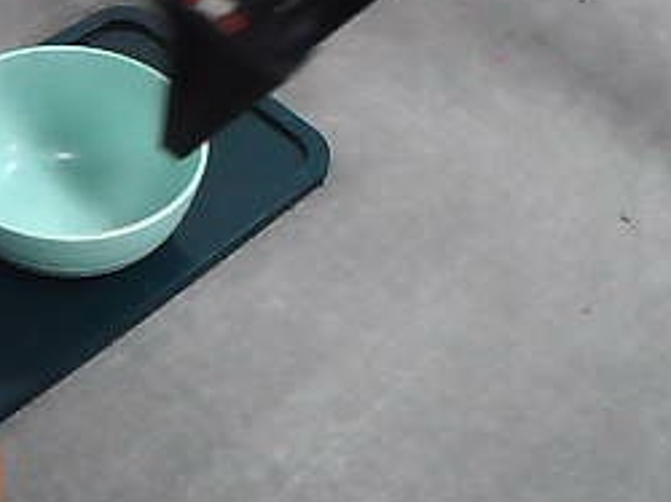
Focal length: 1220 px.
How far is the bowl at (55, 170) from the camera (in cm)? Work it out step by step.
Physical span: about 11.8 cm
Opposite edges: (4, 53), (131, 265)
Span in the image = sqrt((131 - 4)^2 + (265 - 53)^2) = 247 px
Depth = focal length * physical span / span in the image = 1220 * 11.8 / 247 = 58.3 cm
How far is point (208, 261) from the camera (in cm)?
57.9
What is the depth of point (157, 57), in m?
0.664
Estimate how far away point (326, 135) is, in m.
0.654
